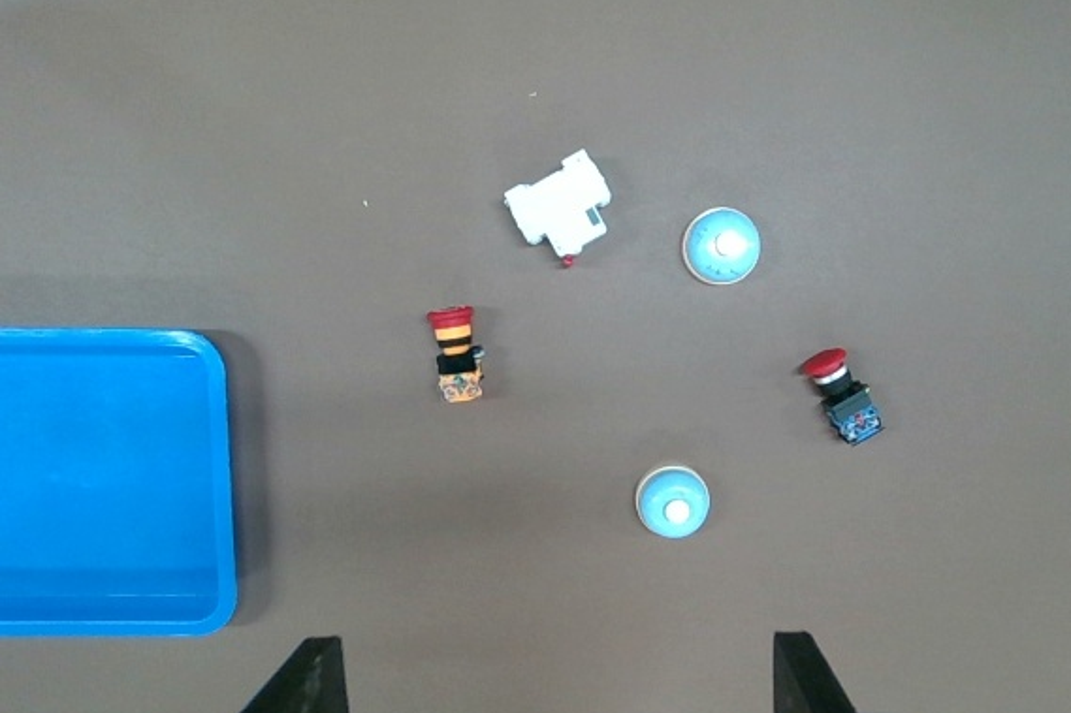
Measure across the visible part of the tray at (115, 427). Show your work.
Actual size ≈ 26.2 cm
Edge pixels: (118, 330), (118, 634)
Size in pixels = 634 - 330 = 304 px
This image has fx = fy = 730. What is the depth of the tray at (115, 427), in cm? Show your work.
Depth = focal length × actual size / size in pixels = 730 × 26.2 / 304 = 62.9 cm
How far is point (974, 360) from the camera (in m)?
0.633
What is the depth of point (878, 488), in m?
0.646
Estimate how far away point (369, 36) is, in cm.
59.3
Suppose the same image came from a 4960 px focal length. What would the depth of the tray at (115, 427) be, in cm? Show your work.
Depth = focal length × actual size / size in pixels = 4960 × 26.2 / 304 = 427.5 cm
